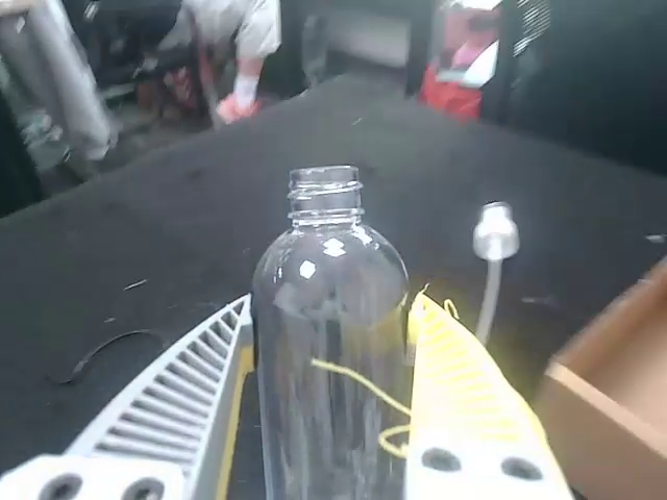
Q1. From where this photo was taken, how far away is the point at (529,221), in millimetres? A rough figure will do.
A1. 357

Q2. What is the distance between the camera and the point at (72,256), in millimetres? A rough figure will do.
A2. 349

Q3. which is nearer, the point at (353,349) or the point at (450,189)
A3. point at (353,349)

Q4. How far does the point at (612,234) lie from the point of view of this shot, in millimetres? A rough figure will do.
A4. 341

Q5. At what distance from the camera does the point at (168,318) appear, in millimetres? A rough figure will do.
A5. 295

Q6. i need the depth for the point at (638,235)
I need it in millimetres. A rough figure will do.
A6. 338

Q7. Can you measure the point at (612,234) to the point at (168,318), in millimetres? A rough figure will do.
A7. 312

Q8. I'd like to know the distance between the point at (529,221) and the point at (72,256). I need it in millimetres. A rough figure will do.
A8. 340

